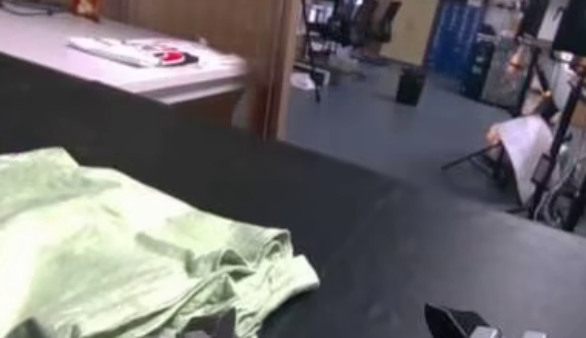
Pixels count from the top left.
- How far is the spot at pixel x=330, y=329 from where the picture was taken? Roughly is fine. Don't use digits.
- thirty-five centimetres
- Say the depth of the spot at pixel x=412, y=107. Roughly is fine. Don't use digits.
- five hundred thirteen centimetres
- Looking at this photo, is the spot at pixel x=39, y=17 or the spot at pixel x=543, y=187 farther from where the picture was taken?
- the spot at pixel x=543, y=187
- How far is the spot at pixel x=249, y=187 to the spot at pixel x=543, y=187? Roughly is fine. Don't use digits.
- one hundred ninety-six centimetres
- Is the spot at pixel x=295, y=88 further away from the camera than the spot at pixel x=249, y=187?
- yes
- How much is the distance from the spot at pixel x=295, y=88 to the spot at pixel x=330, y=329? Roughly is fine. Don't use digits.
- four hundred sixty-eight centimetres
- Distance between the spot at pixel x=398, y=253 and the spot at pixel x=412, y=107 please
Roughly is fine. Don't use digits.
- four hundred eighty-four centimetres
